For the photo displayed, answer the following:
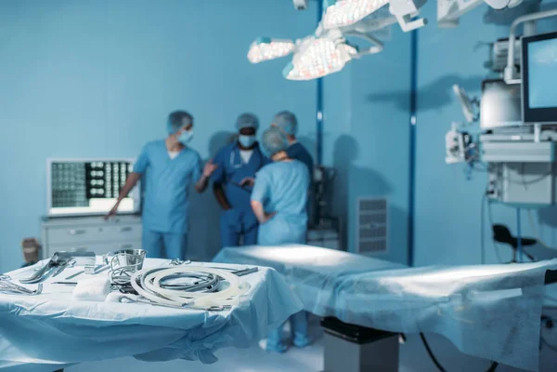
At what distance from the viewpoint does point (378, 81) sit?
197 inches

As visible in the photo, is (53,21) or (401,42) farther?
(401,42)

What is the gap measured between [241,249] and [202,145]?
204 cm

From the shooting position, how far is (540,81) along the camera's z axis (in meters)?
2.97

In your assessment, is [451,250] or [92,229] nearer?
[92,229]

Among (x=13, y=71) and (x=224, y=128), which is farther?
(x=224, y=128)

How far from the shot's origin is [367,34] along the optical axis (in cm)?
280

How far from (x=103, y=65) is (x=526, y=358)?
3.78m

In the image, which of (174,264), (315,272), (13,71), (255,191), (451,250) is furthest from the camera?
(451,250)

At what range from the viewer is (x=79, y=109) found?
14.0ft

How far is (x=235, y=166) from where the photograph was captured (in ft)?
14.0

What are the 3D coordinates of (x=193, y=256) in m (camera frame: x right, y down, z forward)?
(-0.79, 0.65, 4.79)

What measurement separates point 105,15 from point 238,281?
349 centimetres

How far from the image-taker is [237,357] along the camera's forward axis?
315cm

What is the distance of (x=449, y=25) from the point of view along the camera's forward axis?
288 centimetres

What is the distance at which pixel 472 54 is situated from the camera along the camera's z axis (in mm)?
4516

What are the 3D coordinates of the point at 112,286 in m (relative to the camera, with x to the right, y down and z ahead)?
(-0.50, 0.30, 1.55)

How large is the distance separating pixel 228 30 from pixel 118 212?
2.00 metres

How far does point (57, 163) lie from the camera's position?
3.97 metres

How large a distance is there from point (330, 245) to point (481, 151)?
5.20 ft

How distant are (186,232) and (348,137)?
1883mm

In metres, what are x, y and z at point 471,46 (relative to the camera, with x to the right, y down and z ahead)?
(1.69, -1.23, 4.53)

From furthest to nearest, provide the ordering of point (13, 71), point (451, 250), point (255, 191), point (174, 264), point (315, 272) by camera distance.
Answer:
point (451, 250)
point (13, 71)
point (255, 191)
point (315, 272)
point (174, 264)
